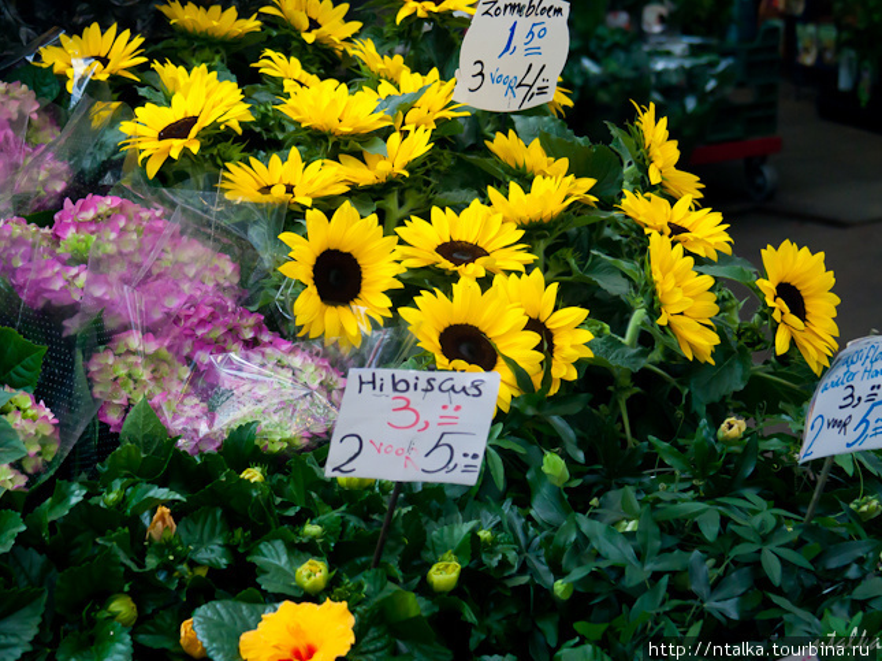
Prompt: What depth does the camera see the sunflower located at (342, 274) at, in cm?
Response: I'd say 148.9 cm.

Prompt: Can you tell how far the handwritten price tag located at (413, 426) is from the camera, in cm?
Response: 120.2 cm from the camera.

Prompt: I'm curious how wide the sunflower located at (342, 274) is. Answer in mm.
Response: About 114 mm.

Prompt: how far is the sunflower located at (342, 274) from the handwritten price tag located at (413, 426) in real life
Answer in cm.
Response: 31.6 cm or so.

